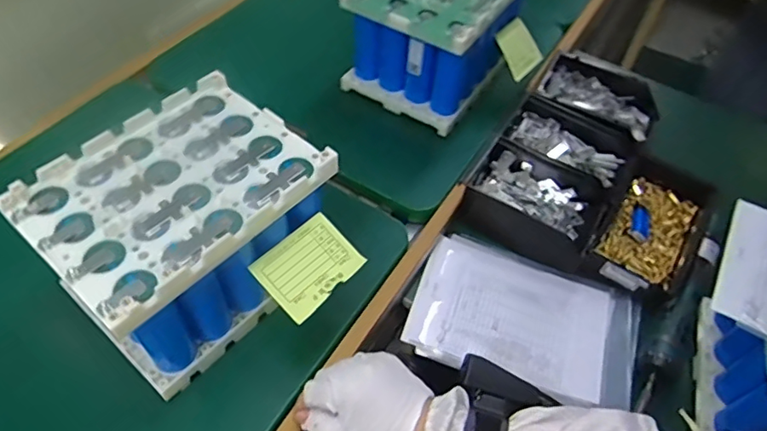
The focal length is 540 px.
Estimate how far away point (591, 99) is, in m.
0.76
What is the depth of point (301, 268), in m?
0.50
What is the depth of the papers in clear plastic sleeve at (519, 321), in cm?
62.8
